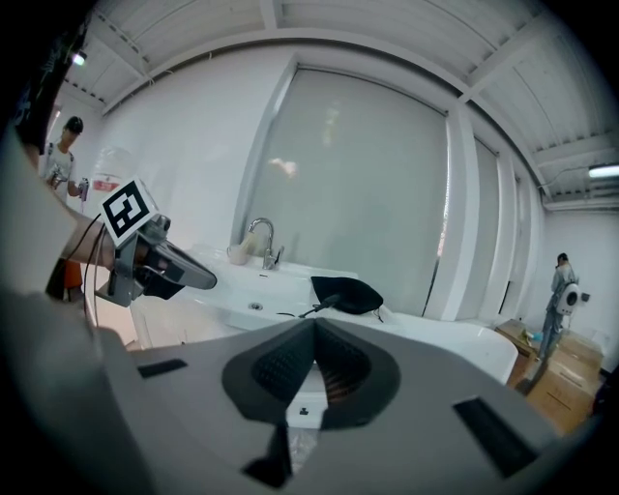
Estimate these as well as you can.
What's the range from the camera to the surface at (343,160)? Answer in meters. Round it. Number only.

0.91

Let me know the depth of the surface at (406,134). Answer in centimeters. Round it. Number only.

91

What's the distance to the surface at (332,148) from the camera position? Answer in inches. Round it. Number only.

36

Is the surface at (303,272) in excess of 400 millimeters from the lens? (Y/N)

Y.

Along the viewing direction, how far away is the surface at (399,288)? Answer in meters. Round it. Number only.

1.00

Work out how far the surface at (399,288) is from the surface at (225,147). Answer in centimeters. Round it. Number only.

156

